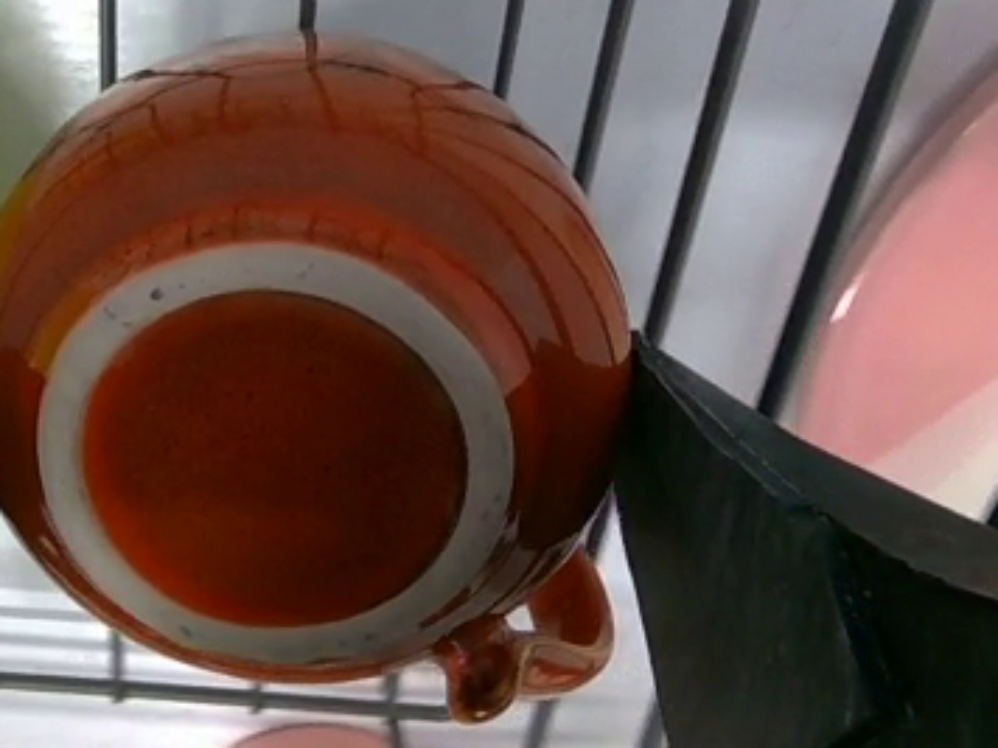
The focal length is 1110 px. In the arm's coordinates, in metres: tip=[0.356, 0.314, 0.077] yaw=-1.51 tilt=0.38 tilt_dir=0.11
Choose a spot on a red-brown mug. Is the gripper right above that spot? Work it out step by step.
Red-brown mug: at (298, 334)
Going straight down, the gripper lands at: (297, 369)
Error right in the image ≈ 0.003 m
Error up in the image ≈ 0.025 m
Image right, in the arm's axes = (cos(yaw), sin(yaw)) = (cos(-1.51), sin(-1.51)) = (0.061, -0.998)
Image up, in the arm's axes = (-sin(yaw), cos(yaw)) = (0.998, 0.061)
Move = error right × image right + error up × image up = 0.003 × (0.061, -0.998) + 0.025 × (0.998, 0.061) = (0.025, -0.001) m
New position = tip + move = (0.356, 0.314) + (0.025, -0.001) = (0.381, 0.313) m
Length of the move = √(0.025² + (-0.001)²) = 0.025 m
Lined up (within 0.02 m)? 0.025 ≥ 0.02, so no
